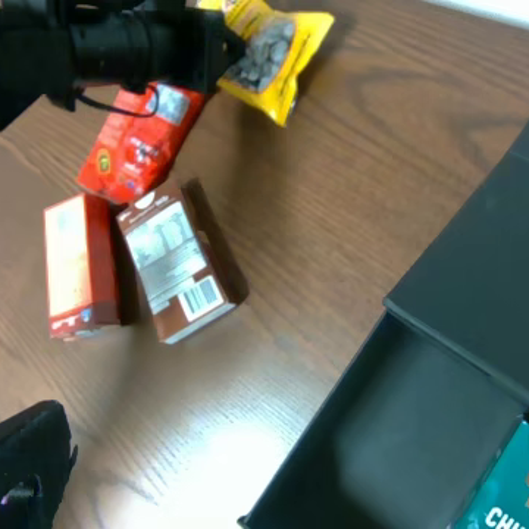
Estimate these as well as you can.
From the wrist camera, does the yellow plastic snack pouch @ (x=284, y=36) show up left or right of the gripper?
Should be left.
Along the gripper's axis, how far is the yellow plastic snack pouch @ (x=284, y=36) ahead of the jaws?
Roughly 43.8 centimetres.
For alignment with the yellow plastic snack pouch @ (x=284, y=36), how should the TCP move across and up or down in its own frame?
Go 1.2 centimetres left and 7.9 centimetres up.
